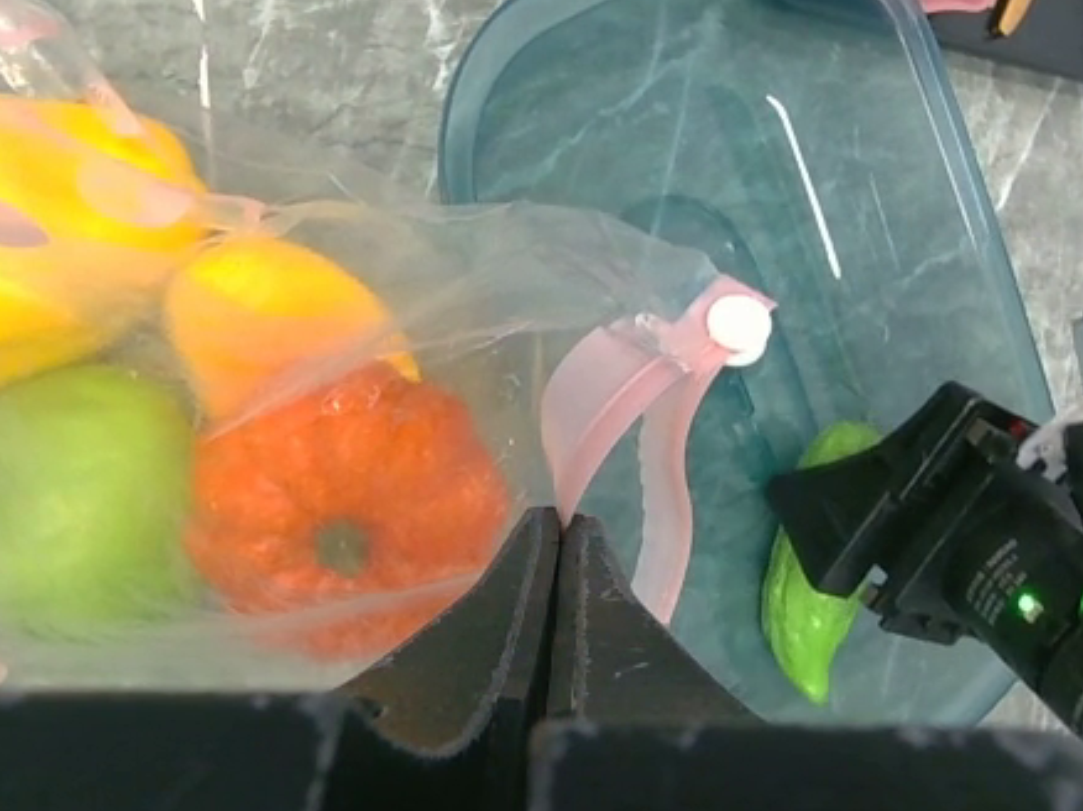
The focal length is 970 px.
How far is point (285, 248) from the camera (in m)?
0.286
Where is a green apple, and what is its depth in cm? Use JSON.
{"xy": [70, 471], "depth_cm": 25.0}
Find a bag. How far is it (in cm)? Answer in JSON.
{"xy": [196, 409], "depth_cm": 26.4}
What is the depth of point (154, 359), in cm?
26.8
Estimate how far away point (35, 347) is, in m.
0.262
